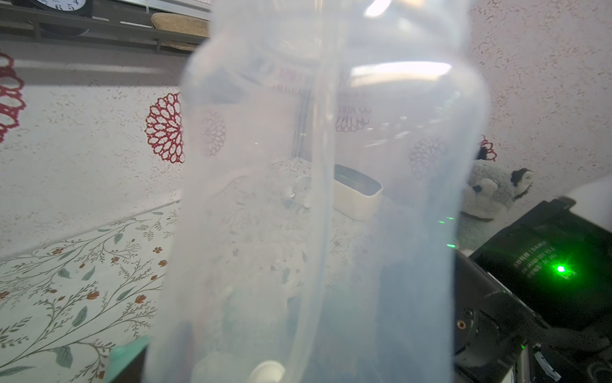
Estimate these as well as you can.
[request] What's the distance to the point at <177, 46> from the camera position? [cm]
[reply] About 41.3 centimetres.
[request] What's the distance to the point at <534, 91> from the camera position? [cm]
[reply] About 52.8 centimetres.
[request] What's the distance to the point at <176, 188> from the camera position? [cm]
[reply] About 61.7 centimetres.
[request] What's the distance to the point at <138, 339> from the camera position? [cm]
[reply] About 30.7 centimetres.
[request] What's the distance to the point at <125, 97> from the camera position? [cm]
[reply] About 46.2 centimetres.
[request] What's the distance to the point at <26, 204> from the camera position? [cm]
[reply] About 39.2 centimetres.
